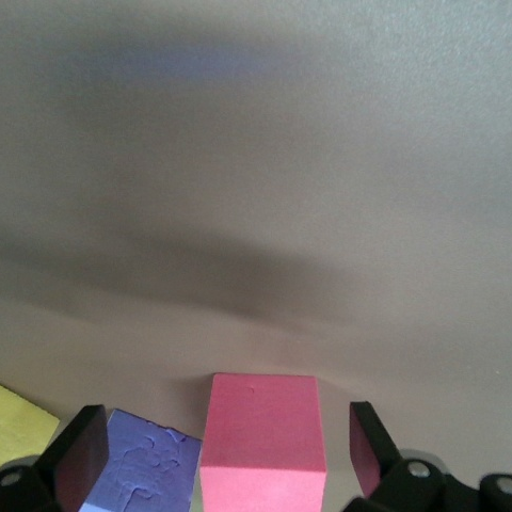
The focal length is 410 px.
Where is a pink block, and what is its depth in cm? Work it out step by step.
Position in the image: (265, 447)
Edges: (204, 442), (323, 442)
Size in pixels = 323 − 204 = 119 px
Real size ≈ 5.8 cm
Depth = focal length × real size / size in pixels = 410 × 5.8 / 119 = 20.0 cm
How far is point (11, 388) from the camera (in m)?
0.26
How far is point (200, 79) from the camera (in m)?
0.17
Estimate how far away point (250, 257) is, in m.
0.20
